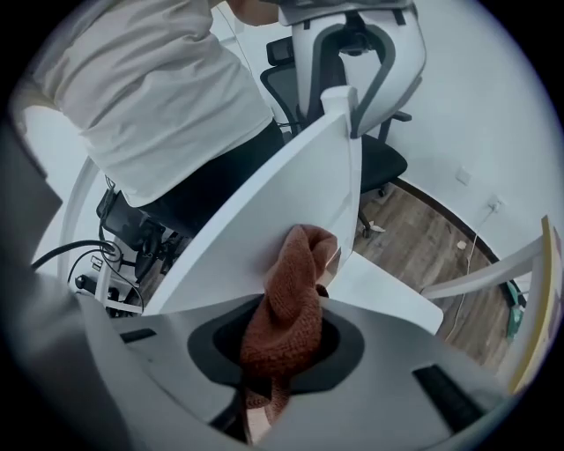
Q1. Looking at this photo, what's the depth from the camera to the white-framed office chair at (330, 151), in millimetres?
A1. I'd estimate 108 mm.

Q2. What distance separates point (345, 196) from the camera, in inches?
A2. Approximately 6.6 in.

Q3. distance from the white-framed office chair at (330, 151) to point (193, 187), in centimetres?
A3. ~24.1 cm

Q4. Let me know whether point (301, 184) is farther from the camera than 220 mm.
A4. No

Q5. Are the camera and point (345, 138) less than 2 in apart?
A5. No

